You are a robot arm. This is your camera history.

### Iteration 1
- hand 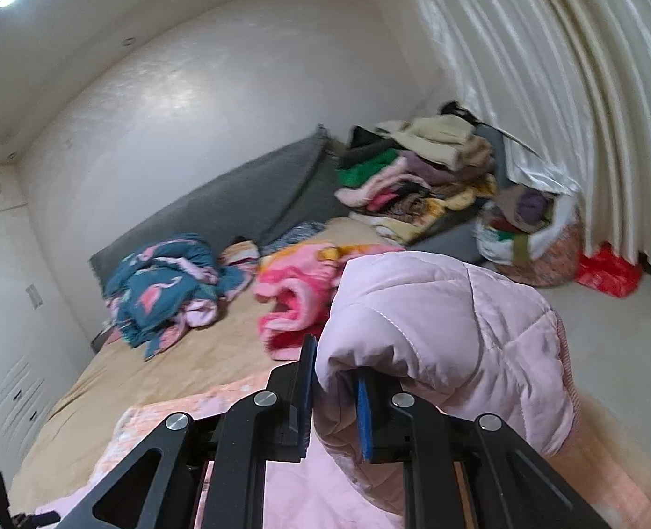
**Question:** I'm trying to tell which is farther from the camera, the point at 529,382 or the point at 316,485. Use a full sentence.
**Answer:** Between the point at 529,382 and the point at 316,485, the greater distance from the camera belongs to the point at 316,485.

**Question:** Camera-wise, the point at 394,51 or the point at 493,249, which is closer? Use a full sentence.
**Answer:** Of the point at 394,51 and the point at 493,249, the one in front from the camera's view is the point at 493,249.

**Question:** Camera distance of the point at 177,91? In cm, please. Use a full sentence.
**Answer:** The point at 177,91 appears at a camera distance of 176.6 cm.


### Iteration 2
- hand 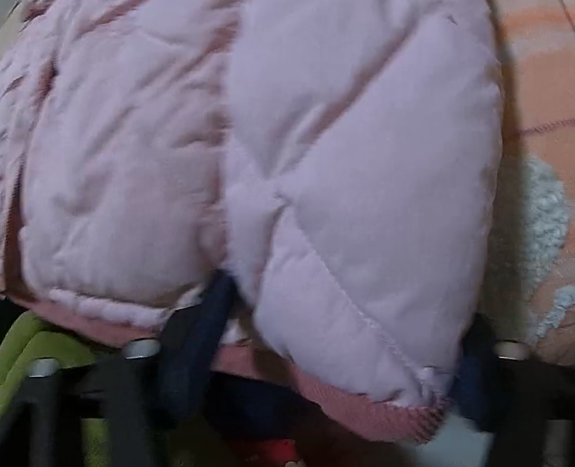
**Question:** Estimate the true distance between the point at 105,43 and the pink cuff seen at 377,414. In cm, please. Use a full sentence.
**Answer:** From the point at 105,43 to the pink cuff seen at 377,414 it is 22.1 cm.

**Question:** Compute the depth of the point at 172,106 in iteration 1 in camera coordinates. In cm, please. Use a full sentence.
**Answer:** Looking through the camera, the point at 172,106 in iteration 1 is about 179.8 cm away.


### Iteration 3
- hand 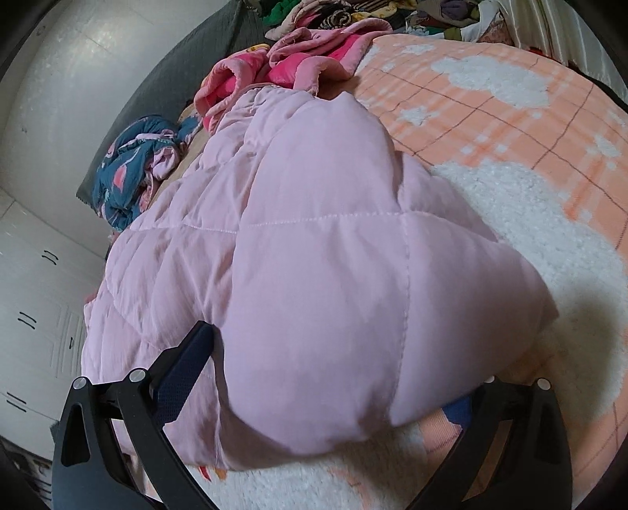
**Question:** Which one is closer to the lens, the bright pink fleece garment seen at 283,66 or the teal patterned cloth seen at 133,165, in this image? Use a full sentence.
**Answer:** From the camera's viewpoint, the closer of the bright pink fleece garment seen at 283,66 and the teal patterned cloth seen at 133,165 is the bright pink fleece garment.

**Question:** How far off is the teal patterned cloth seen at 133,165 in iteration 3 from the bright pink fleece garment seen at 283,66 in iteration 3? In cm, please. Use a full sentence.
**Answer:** The segment joining the bright pink fleece garment seen at 283,66 in iteration 3 and the teal patterned cloth seen at 133,165 in iteration 3 has a length of 89.8 cm.

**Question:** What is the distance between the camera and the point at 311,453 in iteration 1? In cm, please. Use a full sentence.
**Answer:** The point at 311,453 in iteration 1 has a depth from the camera of 30.7 cm.

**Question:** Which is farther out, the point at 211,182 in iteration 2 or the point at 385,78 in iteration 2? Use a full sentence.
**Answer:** Ranking the point at 211,182 in iteration 2 and the point at 385,78 in iteration 2 by depth, the farther comes out as the point at 211,182 in iteration 2.

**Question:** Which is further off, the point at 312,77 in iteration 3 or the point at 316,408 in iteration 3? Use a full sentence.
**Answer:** Depth comparison of the point at 312,77 in iteration 3 and the point at 316,408 in iteration 3: the farther is the point at 312,77 in iteration 3.

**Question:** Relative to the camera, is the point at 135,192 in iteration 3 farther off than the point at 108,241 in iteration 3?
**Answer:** No

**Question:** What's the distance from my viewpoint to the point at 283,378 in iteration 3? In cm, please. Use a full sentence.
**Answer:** The z-distance from the camera to the point at 283,378 in iteration 3 is 7.4 cm.

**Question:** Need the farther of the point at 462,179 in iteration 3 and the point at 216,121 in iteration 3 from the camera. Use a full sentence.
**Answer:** Of the point at 462,179 in iteration 3 and the point at 216,121 in iteration 3, the camera is farther from the point at 216,121 in iteration 3.

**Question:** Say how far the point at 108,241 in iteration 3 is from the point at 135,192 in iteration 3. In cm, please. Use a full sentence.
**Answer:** From the point at 108,241 in iteration 3 to the point at 135,192 in iteration 3 it is 171.3 cm.

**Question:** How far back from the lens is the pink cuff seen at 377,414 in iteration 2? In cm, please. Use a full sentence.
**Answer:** Judging by eye, the pink cuff seen at 377,414 in iteration 2 is 9.0 cm from the camera.

